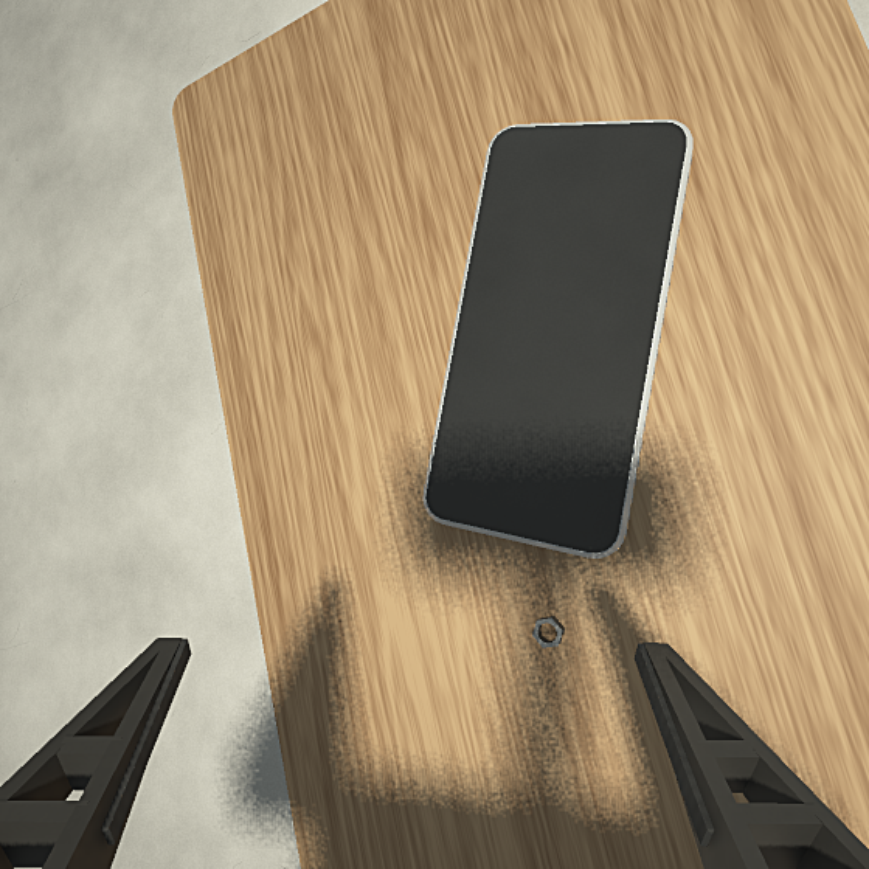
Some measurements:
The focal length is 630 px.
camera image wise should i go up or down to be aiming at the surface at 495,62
up
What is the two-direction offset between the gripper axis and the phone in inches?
right 2.0 inches and up 0.3 inches
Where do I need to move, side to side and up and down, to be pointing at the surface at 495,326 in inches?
right 1.1 inches and up 0.3 inches
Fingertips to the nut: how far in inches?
approximately 4.9 inches
